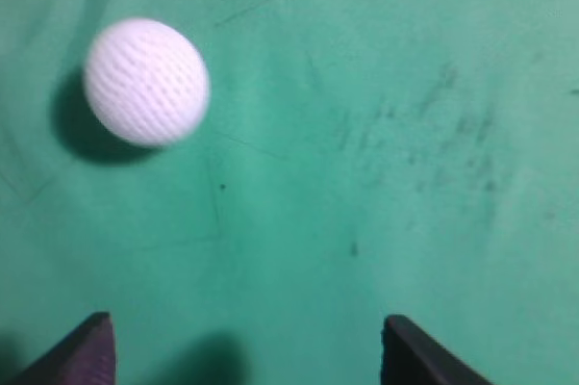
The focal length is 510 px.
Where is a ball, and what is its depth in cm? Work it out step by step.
Position in the image: (147, 87)
Endpoints: (130, 141), (164, 24)
Size in pixels = sqrt((164 - 130)^2 + (141 - 24)^2) = 122 px
Real size: about 3.9 cm
Depth = focal length * real size / size in pixels = 510 * 3.9 / 122 = 16.3 cm
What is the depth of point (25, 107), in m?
0.202
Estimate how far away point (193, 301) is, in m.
0.191
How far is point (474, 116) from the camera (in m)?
0.184
